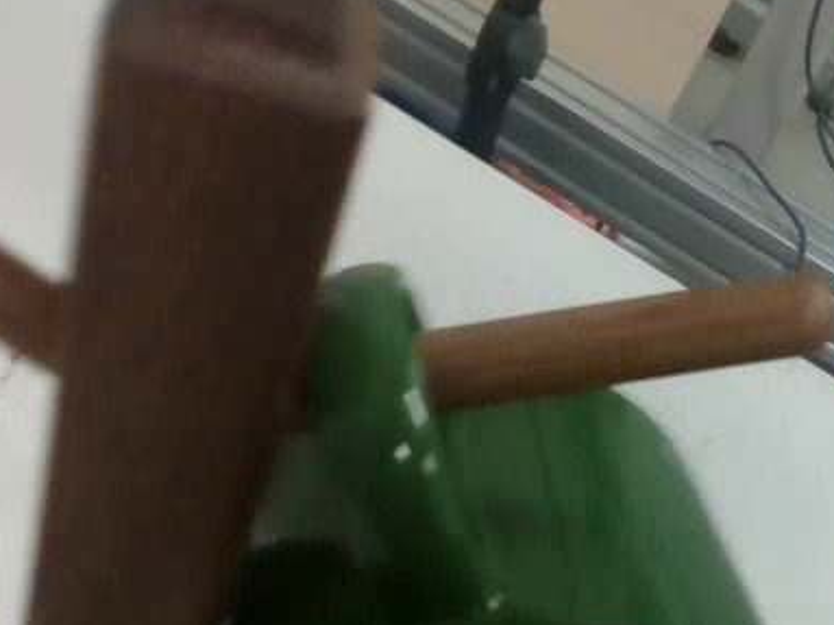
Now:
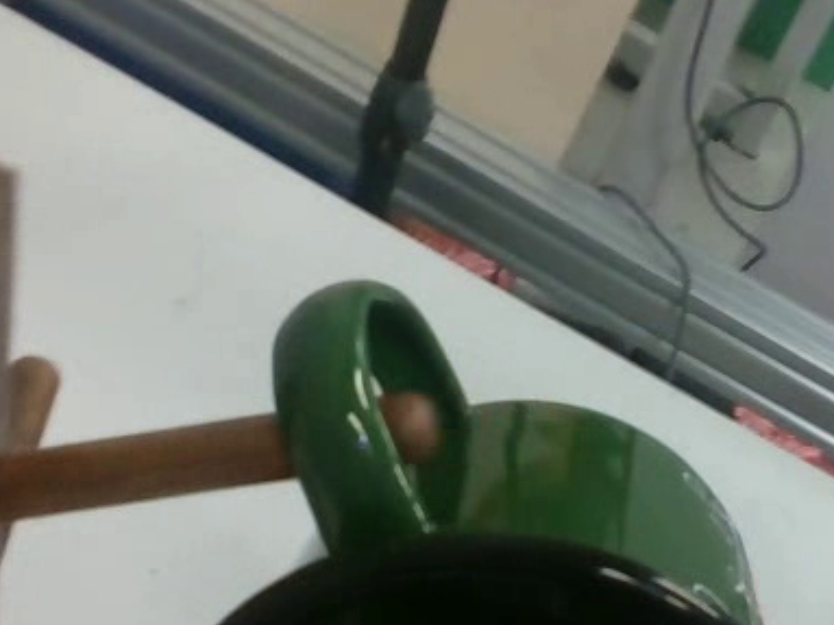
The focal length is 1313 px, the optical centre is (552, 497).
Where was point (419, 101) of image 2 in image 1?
[531, 38]
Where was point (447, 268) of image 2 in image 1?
[555, 216]
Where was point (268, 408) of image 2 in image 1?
hidden
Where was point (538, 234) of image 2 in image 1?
[646, 189]
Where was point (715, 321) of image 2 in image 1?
[830, 287]
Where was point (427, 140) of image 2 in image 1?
[534, 85]
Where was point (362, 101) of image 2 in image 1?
[468, 43]
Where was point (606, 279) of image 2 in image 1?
[716, 240]
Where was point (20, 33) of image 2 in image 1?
out of view
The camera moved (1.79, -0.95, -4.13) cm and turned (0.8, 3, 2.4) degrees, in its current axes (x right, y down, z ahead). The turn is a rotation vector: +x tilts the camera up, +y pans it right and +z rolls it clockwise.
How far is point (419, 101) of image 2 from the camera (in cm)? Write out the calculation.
Match in image 1: (531, 38)
Lens distortion: small
With the camera's turn undone = (531, 38) rotated by (-0.8, -3, -2.4) degrees = (444, 60)
Parallax in y = 60 − 101 = -41 px
Pixels from centre = 60 − 497 = -437 px
Depth = (focal length × move down − pixels from centre × move ahead) ÷ parallax = (1313 × (-0.95) − (-437) × (-4.13)) ÷ (-41) = (-1247.35 − 1804.81) ÷ (-41) = -3052.16 ÷ (-41) = 74.4 cm
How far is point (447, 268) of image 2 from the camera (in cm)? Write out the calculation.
Match in image 1: (555, 216)
Lens distortion: small
With the camera's turn undone = (555, 216) rotated by (-0.8, -3, -2.4) degrees = (475, 236)
Parallax in y = 236 − 268 = -32 px
Pixels from centre = 236 − 497 = -261 px
Depth = (focal length × move down − pixels from centre × move ahead) ÷ parallax = (1313 × (-0.95) − (-261) × (-4.13)) ÷ (-32) = (-1247.35 − 1077.93) ÷ (-32) = -2325.28 ÷ (-32) = 72.7 cm
